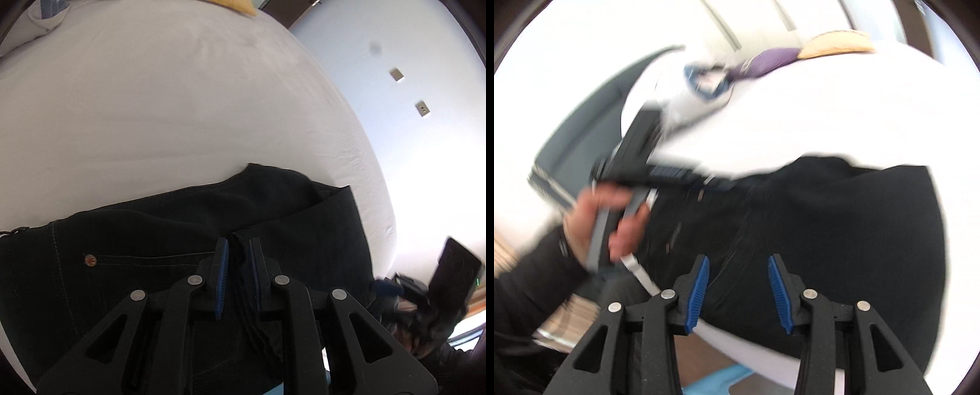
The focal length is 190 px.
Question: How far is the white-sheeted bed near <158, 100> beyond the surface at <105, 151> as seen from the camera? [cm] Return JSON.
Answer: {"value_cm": 5.9}

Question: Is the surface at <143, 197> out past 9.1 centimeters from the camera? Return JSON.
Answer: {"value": true}

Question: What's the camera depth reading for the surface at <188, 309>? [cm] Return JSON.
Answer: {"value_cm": 6.1}

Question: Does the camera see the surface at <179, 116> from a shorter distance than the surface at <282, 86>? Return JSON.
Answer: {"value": true}

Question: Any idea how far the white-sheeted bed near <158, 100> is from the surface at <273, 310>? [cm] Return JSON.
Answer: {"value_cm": 29.3}

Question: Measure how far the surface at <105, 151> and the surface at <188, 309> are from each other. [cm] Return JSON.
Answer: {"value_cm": 21.0}

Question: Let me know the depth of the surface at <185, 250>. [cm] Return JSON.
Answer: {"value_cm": 16.9}

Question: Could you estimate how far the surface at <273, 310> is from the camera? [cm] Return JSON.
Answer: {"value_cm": 6.6}

